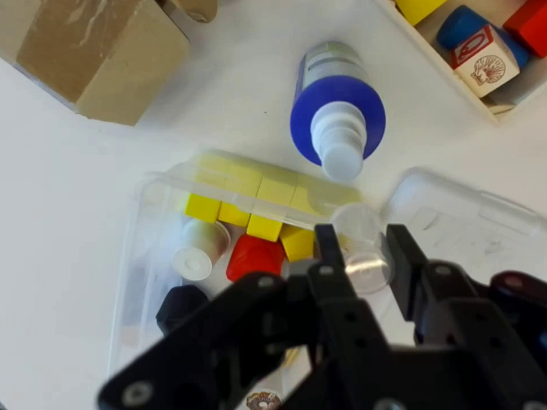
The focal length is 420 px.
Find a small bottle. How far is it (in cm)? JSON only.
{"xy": [339, 114], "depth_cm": 20.7}
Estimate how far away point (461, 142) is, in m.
0.37
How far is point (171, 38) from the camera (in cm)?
28.9
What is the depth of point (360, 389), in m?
0.07
